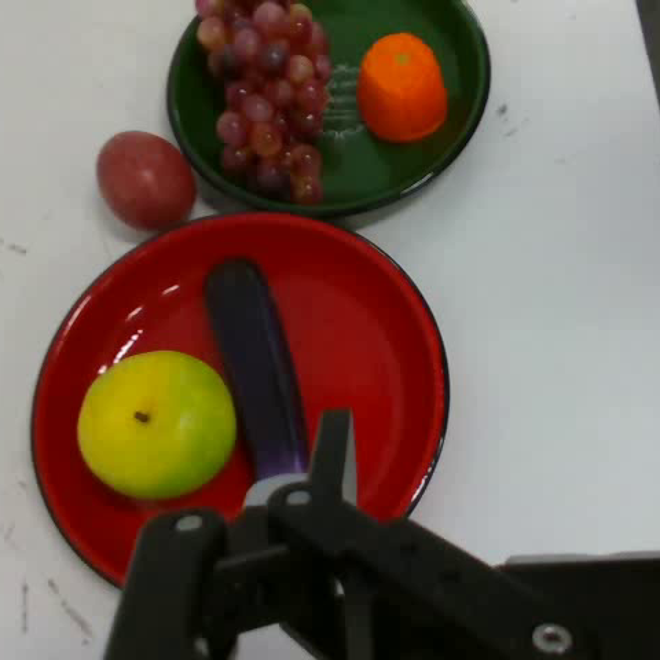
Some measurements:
[request] Which one is closer to the lens, the dark green plate at [464, 68] or the red plate at [388, 359], in this image?
[reply] The red plate
[request] Would a 3.5cm slot accommodate the green apple widthwise? (yes/no)
[reply] No
[request] Edge to edge, how wide is the small reddish round fruit in cm?
[reply] 5.4cm
